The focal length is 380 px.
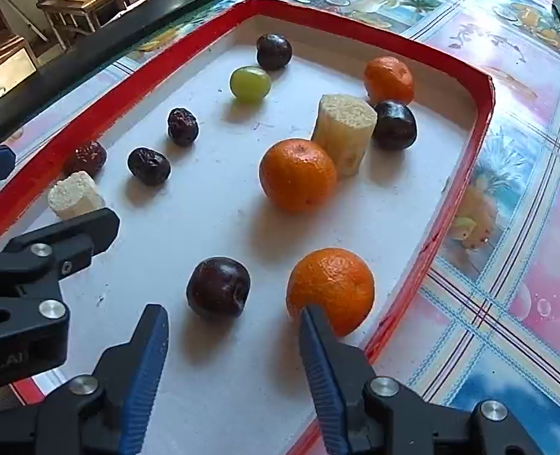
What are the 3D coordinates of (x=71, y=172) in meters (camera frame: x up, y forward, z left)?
(0.033, 0.199, 0.122)

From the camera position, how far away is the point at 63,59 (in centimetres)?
29.1

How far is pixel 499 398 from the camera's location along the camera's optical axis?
13.9cm

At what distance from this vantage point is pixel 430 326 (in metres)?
0.159

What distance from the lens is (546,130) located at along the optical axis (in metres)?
0.219

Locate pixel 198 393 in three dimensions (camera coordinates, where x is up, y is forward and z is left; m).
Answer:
(-0.070, 0.147, 0.033)

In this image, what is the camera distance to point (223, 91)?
24.2 cm

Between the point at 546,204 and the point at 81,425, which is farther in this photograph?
the point at 546,204

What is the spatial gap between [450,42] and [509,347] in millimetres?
249

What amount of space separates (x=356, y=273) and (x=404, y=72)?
0.136 m

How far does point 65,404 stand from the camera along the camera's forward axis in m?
0.063

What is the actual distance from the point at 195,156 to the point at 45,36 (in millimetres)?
1937

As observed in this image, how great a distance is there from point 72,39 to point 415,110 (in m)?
1.470

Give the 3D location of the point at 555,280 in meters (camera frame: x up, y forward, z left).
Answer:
(-0.029, 0.165, -0.151)

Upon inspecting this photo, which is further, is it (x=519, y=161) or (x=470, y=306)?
(x=519, y=161)

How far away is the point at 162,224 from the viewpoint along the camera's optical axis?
190mm

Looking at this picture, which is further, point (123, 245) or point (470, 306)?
point (123, 245)

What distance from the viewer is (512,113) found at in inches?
8.95

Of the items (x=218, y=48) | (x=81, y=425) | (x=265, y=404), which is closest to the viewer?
(x=81, y=425)

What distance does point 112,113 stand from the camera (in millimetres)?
217

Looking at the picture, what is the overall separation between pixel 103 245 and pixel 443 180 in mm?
174

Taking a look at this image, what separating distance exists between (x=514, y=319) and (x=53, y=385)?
0.224m

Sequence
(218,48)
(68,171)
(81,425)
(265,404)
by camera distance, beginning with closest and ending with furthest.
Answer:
(81,425), (265,404), (68,171), (218,48)
